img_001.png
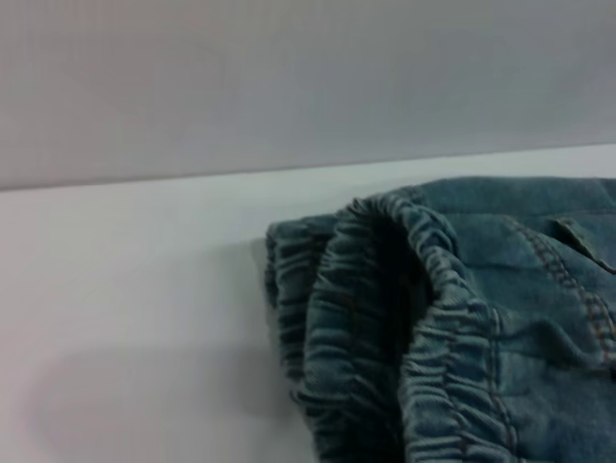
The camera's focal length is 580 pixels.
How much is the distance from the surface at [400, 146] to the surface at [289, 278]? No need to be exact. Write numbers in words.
Five inches

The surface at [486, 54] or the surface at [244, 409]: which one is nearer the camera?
The surface at [244, 409]

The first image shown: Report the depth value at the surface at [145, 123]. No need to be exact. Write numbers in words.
Eleven inches

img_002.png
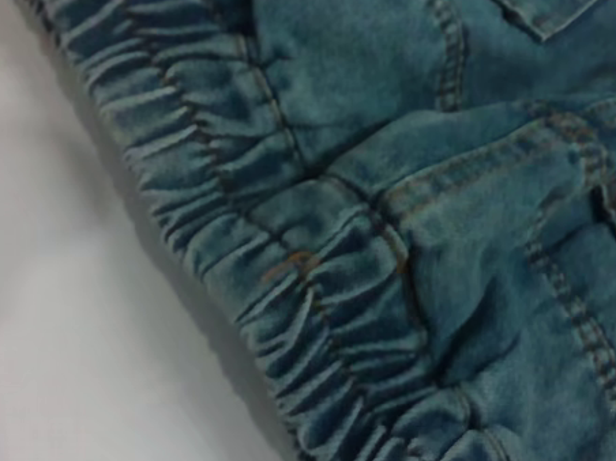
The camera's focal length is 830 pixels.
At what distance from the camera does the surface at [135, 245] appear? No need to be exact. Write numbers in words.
Nine inches

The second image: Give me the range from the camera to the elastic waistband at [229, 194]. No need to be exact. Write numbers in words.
Eight inches

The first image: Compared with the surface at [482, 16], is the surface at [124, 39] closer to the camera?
Yes

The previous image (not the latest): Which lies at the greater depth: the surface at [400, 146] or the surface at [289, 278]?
The surface at [400, 146]

